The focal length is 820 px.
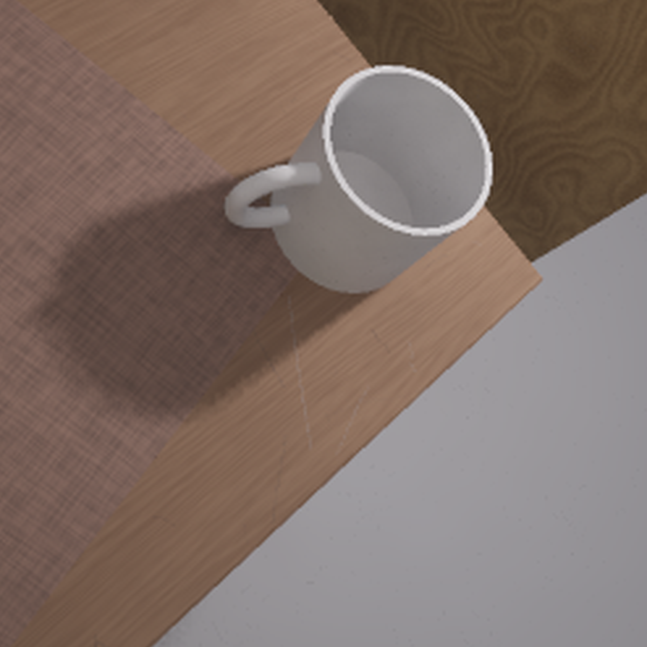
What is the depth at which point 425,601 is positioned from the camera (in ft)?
3.864

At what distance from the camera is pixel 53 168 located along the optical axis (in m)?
0.392

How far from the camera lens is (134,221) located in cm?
39.9

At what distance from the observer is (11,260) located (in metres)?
0.372

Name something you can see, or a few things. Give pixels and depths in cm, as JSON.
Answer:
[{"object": "mug", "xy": [388, 163], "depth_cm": 44.8}]

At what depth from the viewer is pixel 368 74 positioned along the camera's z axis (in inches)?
14.63
